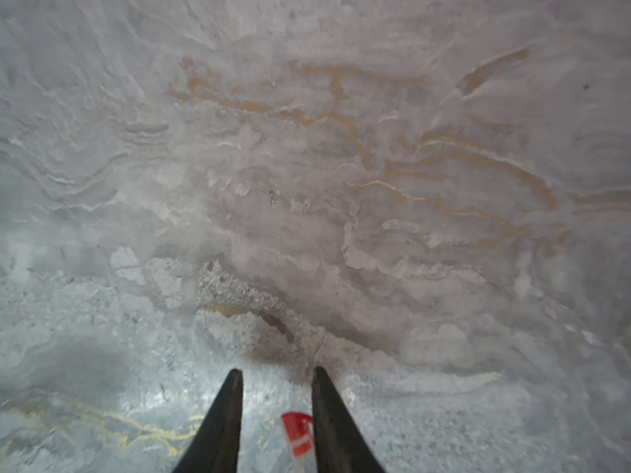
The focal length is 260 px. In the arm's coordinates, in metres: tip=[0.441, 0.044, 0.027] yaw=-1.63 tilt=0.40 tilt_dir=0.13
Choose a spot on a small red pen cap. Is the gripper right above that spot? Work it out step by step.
Small red pen cap: pixel (297, 434)
Spot straight below the gripper: (283, 369)
Offset right in the picture ≈ 0.006 m
Offset up in the picture ≈ -0.026 m
Picture right, in the arm's axes = (cos(yaw), sin(yaw)) = (cos(-1.63), sin(-1.63)) = (-0.059, -0.998)
Picture up, in the arm's axes = (-sin(yaw), cos(yaw)) = (0.998, -0.059)
Move = offset right · picture right + offset up · picture up = 0.006 · (-0.059, -0.998) + (-0.026) · (0.998, -0.059) = (-0.026, -0.004) m
New position = tip + move = (0.441, 0.044) + (-0.026, -0.004) = (0.415, 0.040) m
Length of the move = √((-0.026)² + (-0.004)²) = 0.026 m
Lined up (within 0.02 m)? 0.026 ≥ 0.02, so no
